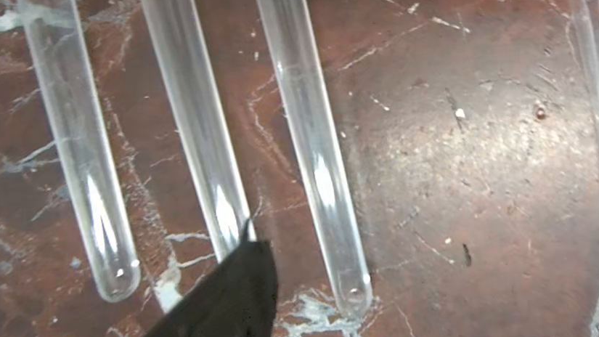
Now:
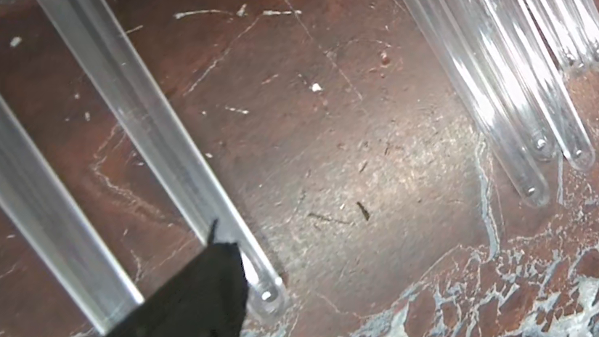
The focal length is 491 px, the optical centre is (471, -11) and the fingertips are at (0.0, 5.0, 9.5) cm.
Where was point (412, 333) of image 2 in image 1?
out of view
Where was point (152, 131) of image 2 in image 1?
[300, 92]
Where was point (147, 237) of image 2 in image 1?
[274, 182]
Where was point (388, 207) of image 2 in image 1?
[492, 264]
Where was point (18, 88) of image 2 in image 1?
[211, 10]
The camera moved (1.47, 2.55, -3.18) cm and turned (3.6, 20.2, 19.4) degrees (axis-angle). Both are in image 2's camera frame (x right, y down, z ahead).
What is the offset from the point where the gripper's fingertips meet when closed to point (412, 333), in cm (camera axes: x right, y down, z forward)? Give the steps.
In image 1: out of view, so can't triangulate
Estimated depth ≈ 21.8 cm
Right of the camera ≈ -2.7 cm
Down from the camera ≈ 14.4 cm
Offset = (right, down, depth) − fingertips = (-2.7, 14.4, 21.8) − (0.0, 5.0, 9.5) = (-2.7, 9.4, 12.3) cm
Would the fingertips close on that exact spot? no
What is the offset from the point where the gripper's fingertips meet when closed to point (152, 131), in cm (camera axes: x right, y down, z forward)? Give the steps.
In image 1: (300, 92)
Lens distortion: small
Corrected for the turn = (300, 92) rotated by (-3.6, -20.2, -19.4) degrees = (131, 245)
Parallax in y = 245 − 131 = 114 px
Pixels from centre = 245 − (-11) = 256 px
Depth = (focal length × move down − pixels from centre × move ahead) / parallax = (491 × 2.55 − 256 × (-3.18)) / 114 = (1252.05 − (-814.08)) / 114 = 2066.13 / 114 = 18.1 cm
Right of the camera ≈ -11.8 cm
Down from the camera ≈ 4.9 cm
Offset = (right, down, depth) − fingertips = (-11.8, 4.9, 18.1) − (0.0, 5.0, 9.5) = (-11.8, -0.1, 8.6) cm
Would the fingertips close on that exact spot? no
